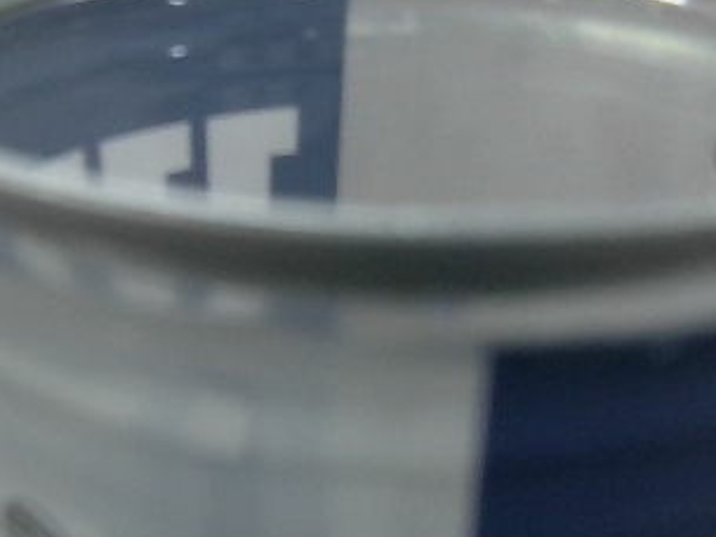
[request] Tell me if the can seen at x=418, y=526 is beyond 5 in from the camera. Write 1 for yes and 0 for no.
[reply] 0
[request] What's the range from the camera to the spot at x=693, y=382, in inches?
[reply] 5.0
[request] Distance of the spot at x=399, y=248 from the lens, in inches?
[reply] 4.2
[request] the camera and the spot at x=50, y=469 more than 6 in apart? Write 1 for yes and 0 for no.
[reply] 0
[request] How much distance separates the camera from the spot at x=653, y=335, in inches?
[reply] 4.8
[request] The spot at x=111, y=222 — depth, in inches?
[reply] 4.1
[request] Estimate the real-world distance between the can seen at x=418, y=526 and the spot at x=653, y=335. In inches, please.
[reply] 1.4
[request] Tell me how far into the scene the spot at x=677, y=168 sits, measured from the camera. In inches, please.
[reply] 7.4
